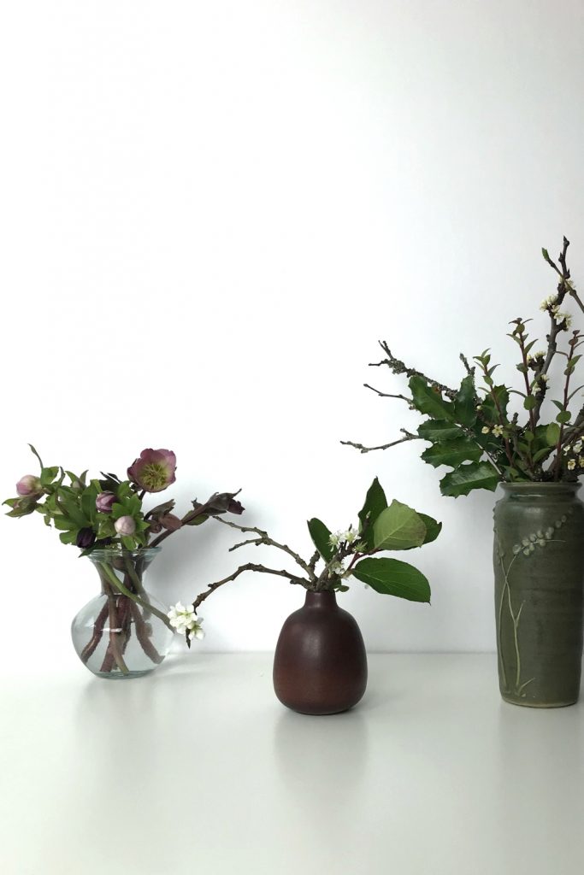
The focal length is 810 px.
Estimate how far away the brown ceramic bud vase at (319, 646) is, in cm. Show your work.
Endpoints: (322, 591), (321, 715)
Physical size ≈ 13.7 cm
Size in pixels = sqrt((322 - 321)^2 + (715 - 591)^2) = 124 px
Depth = focal length * physical size / size in pixels = 810 * 13.7 / 124 = 89.5 cm
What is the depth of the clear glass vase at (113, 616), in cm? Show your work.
Endpoints: (122, 551), (122, 679)
Physical size ≈ 16.5 cm
Size in pixels = 679 - 551 = 128 px
Depth = focal length * physical size / size in pixels = 810 * 16.5 / 128 = 104.4 cm
